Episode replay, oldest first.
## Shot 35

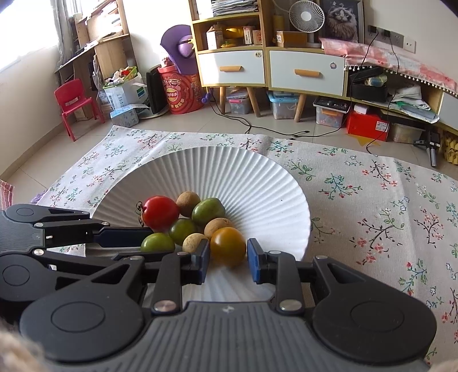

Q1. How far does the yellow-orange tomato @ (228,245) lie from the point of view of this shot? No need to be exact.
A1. 156 mm

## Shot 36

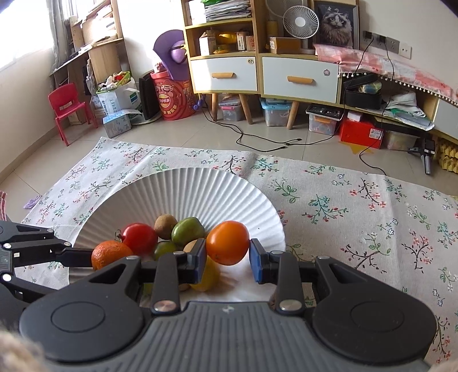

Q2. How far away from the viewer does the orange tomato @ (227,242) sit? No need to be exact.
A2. 137 mm

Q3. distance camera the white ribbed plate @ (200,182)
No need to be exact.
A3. 245 mm

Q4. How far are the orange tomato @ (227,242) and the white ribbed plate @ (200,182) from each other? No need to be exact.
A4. 121 mm

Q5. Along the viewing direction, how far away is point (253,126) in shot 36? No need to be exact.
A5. 1137 mm

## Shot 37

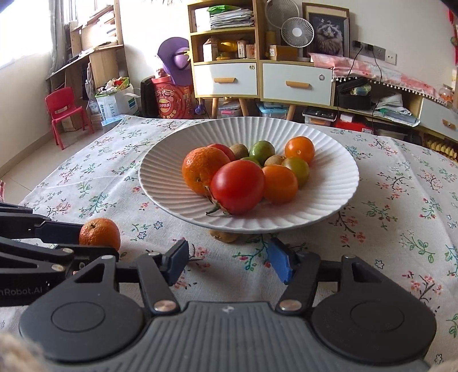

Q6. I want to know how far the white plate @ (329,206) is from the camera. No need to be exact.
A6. 137 mm

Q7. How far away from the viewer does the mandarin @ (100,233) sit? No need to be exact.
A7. 140 mm

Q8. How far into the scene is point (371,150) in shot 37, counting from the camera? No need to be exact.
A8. 273 mm

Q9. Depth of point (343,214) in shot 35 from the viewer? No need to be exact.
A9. 206 mm

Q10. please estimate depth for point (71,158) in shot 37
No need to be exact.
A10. 336 mm

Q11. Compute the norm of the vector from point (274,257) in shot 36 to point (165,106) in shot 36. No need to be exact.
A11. 1375 mm

